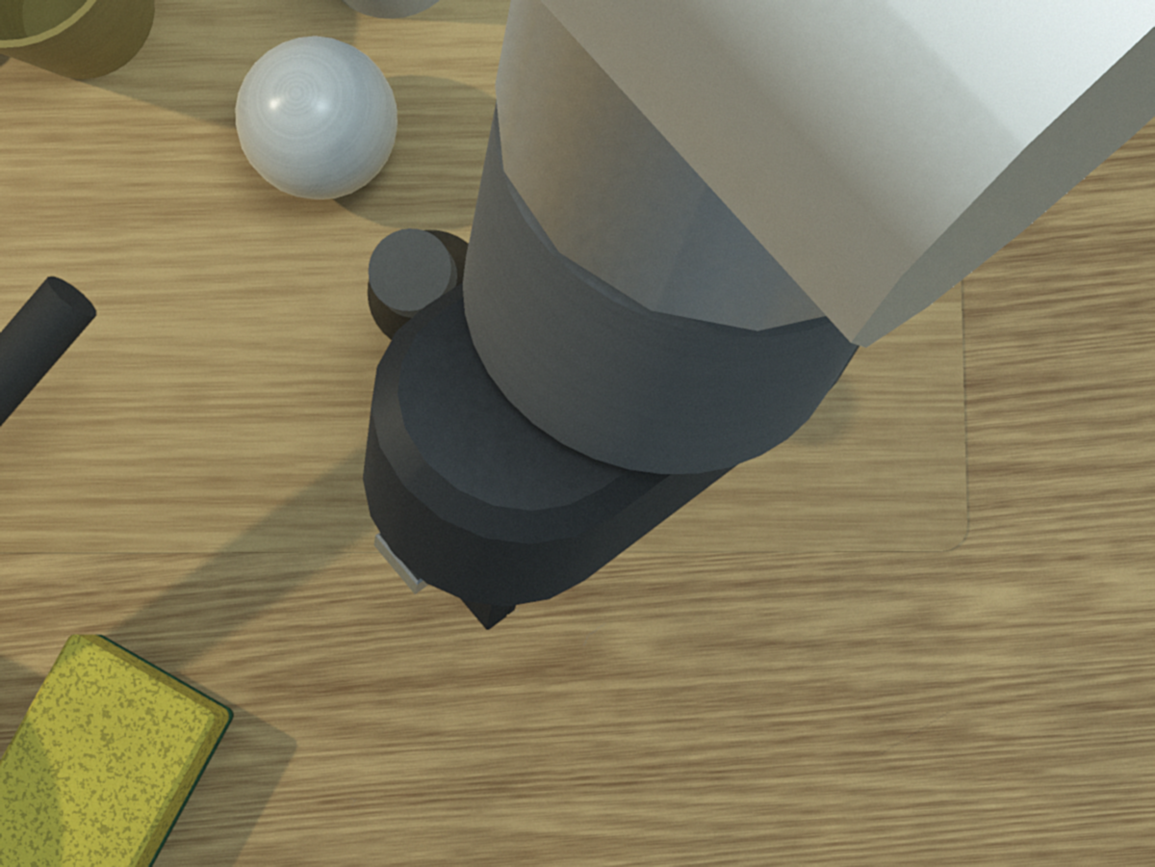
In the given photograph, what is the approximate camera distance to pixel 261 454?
70.3cm

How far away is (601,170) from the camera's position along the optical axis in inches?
8.74

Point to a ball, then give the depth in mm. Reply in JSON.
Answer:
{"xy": [316, 118], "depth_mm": 651}

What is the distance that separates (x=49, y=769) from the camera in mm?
667

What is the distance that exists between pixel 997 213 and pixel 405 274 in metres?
0.415

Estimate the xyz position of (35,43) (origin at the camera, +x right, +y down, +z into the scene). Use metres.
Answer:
(-0.216, -0.155, 0.654)

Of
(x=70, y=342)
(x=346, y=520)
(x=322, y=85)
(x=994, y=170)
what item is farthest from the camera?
(x=346, y=520)

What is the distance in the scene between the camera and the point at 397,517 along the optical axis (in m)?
0.297

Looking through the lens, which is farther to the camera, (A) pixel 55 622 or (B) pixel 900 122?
(A) pixel 55 622

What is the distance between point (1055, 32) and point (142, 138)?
630 mm

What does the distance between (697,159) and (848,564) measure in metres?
0.502

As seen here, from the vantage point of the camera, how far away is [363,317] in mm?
706

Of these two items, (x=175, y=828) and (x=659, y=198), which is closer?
(x=659, y=198)

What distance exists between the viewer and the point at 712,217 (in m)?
0.218

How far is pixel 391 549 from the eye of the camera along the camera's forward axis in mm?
310

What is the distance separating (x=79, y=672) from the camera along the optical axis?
2.199 feet

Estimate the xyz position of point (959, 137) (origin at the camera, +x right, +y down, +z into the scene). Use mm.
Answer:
(36, -28, 156)

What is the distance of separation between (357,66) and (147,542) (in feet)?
0.725
